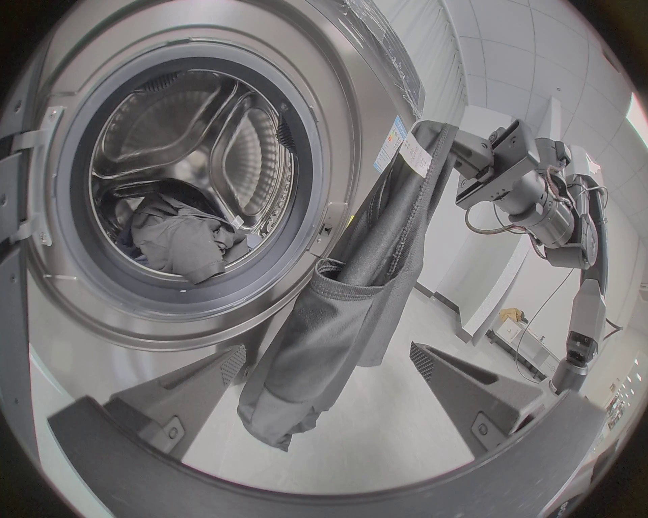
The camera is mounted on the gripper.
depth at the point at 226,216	447 millimetres
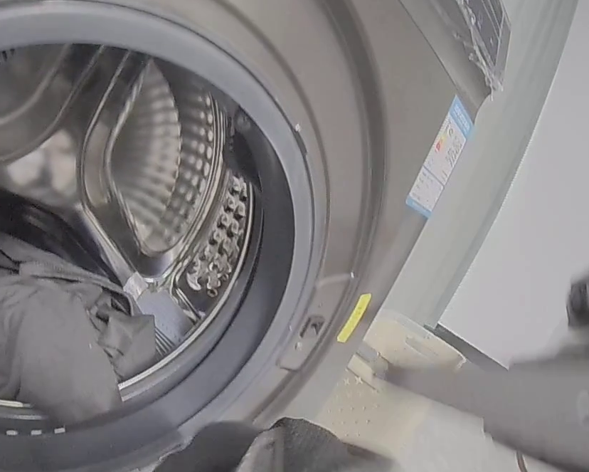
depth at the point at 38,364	249 millimetres
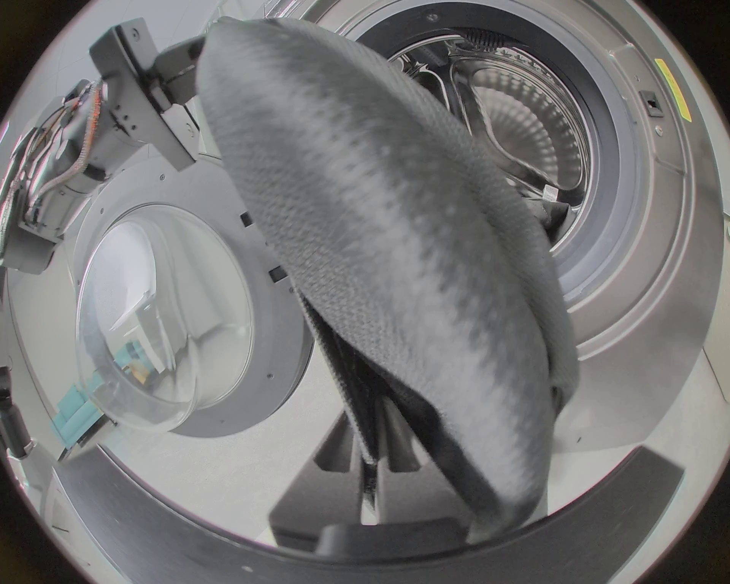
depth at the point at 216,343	221 millimetres
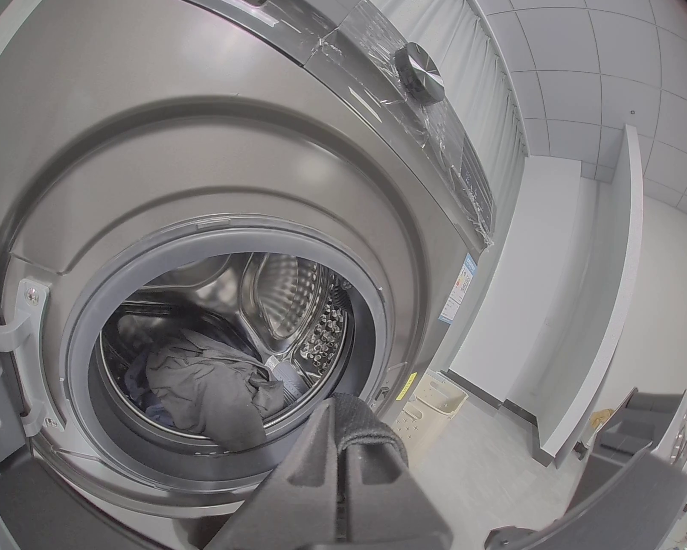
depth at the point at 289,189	145 millimetres
